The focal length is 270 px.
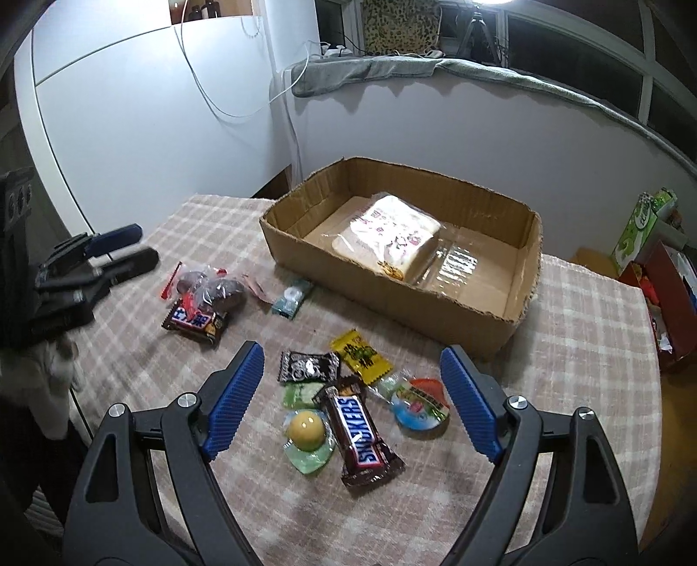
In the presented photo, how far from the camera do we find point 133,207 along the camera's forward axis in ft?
1.22

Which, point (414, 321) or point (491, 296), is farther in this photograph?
point (491, 296)

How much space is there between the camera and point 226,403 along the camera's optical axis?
7.3cm

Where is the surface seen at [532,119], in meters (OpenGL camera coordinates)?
(0.435, 0.374, -0.448)

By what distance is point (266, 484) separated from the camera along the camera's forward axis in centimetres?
14.4

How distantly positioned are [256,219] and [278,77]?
0.55m

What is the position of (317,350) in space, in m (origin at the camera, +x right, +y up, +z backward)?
(-0.028, -0.065, -0.225)

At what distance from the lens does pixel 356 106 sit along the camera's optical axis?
615 millimetres

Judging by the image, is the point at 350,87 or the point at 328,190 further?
the point at 350,87

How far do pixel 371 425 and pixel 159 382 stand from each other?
8.19 inches

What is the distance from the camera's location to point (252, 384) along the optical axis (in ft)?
0.31

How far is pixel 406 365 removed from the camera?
208 mm

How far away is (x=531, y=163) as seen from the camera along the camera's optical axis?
1.726 feet

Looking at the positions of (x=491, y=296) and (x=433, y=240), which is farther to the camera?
(x=433, y=240)

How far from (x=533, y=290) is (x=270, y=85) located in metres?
0.80

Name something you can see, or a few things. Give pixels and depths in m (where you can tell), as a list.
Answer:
- checked cloth [588, 348]
- small pale teal packet [291, 301]: 0.259 m
- yellow sachet [360, 356]: 0.210 m
- cardboard box [474, 322]: 0.169 m
- black wrapper [309, 366]: 0.206 m
- wrapped bread pack [386, 232]: 0.255 m

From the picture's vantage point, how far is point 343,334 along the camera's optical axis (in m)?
0.22

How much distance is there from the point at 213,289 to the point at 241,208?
0.21m
